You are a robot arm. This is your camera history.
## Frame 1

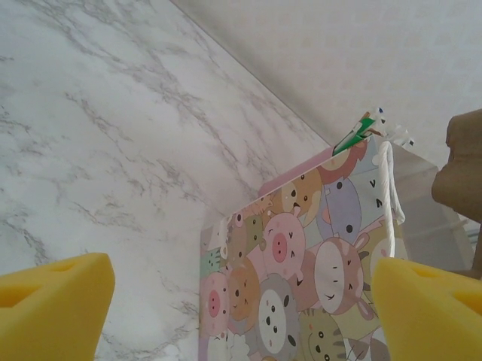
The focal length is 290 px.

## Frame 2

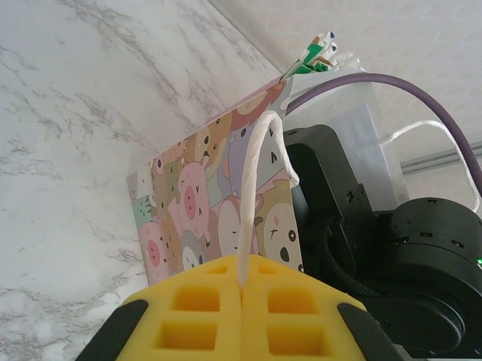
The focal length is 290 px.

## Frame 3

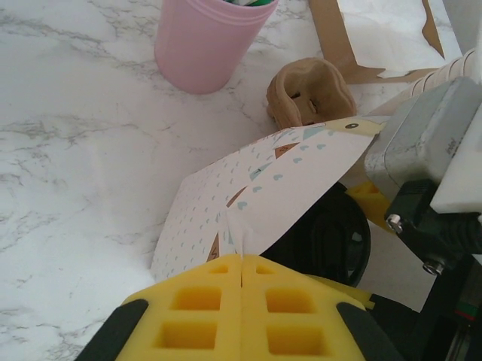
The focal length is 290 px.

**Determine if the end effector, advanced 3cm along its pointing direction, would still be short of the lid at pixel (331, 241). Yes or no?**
yes

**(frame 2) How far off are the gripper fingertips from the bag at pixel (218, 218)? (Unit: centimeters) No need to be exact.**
Roughly 12cm.

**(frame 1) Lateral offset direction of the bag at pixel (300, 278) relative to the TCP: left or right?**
Going by the photo, right.

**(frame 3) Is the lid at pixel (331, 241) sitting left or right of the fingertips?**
Right, as far as I can tell.

